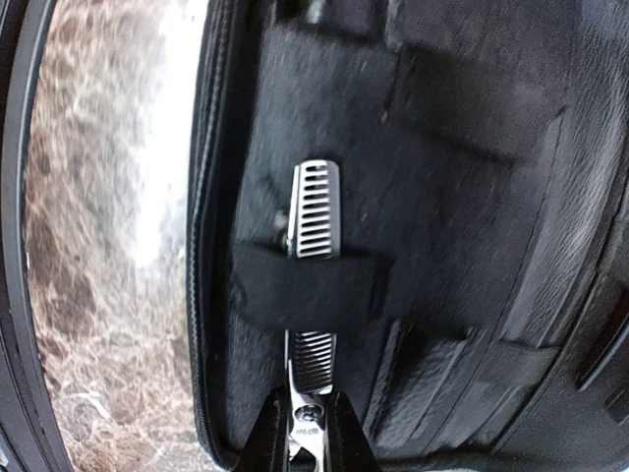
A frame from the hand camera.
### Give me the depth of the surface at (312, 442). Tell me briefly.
Maybe 2.6 inches.

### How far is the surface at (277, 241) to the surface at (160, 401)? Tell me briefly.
3.1 inches

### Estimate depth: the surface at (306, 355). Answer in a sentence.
It's 3.3 inches away.

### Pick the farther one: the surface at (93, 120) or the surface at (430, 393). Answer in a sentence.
The surface at (430, 393) is further.

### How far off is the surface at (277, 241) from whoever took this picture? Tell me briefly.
About 2.9 inches from the camera.

